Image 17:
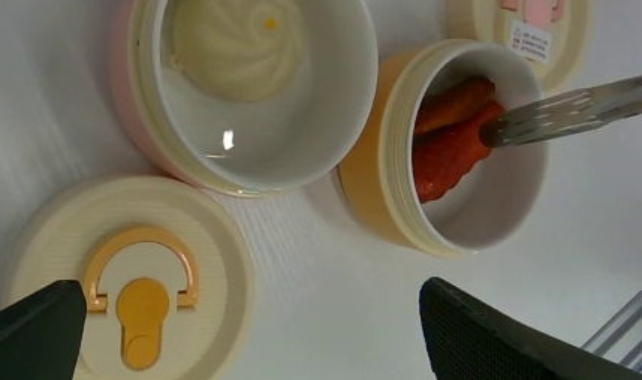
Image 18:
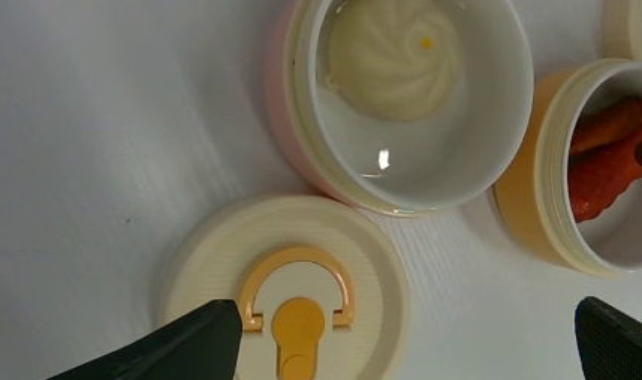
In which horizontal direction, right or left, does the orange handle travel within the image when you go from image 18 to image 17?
Left.
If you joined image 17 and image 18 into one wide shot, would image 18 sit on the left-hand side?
Yes.
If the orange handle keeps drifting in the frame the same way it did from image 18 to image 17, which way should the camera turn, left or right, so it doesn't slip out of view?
Left.
